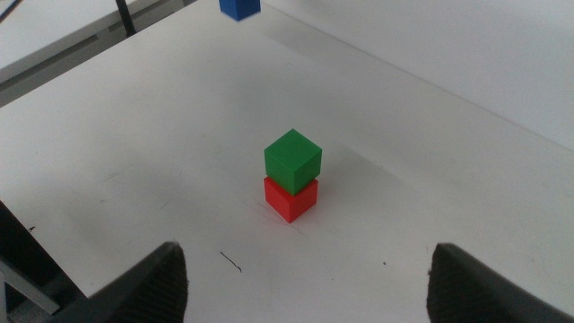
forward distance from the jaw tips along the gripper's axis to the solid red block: 36 centimeters
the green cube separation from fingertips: 36 centimeters
